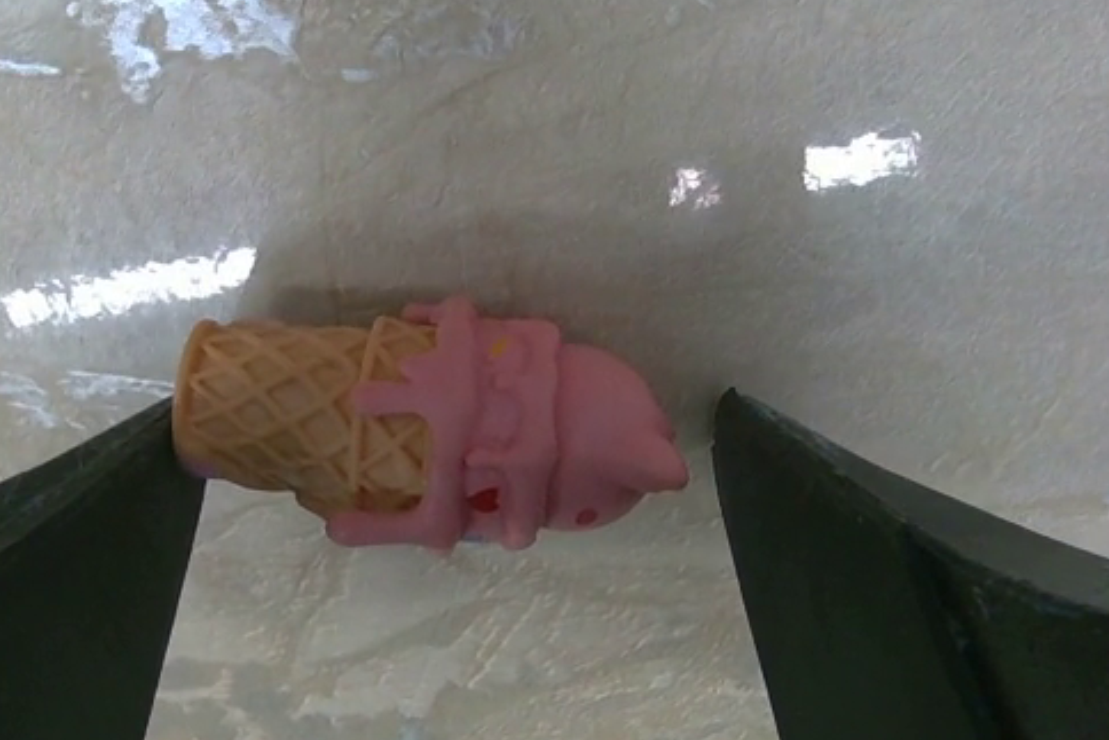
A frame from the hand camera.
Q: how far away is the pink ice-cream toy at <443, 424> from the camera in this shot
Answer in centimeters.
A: 11.7 cm.
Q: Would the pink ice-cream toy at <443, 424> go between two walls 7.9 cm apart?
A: yep
